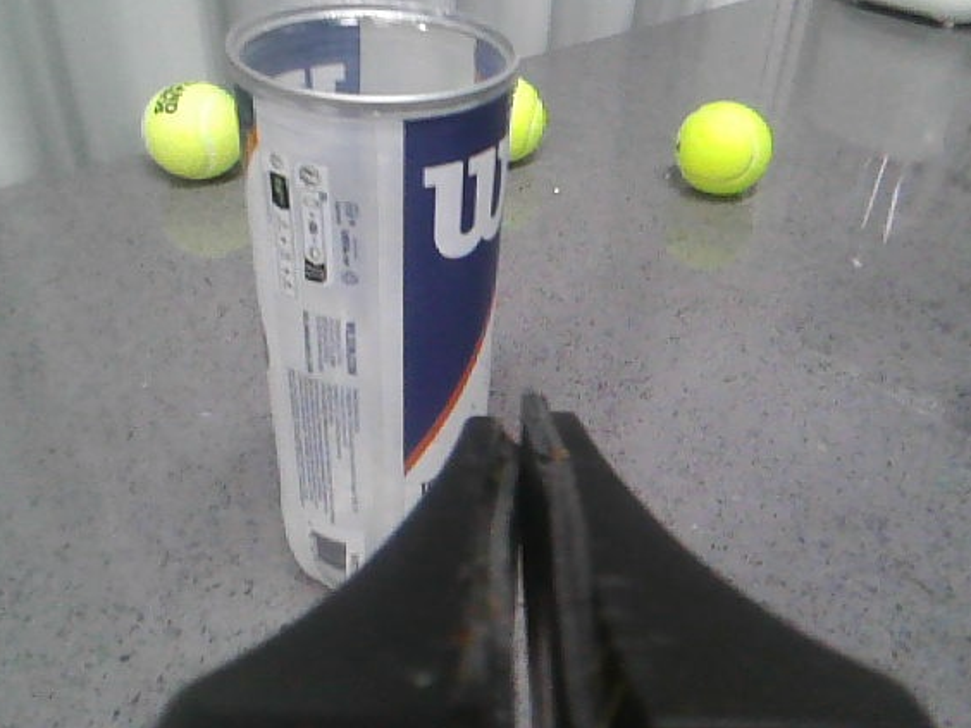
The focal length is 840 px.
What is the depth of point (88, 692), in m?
0.288
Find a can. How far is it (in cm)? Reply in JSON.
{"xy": [374, 102], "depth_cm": 19.8}
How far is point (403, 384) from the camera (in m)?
0.250
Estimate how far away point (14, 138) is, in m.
0.573
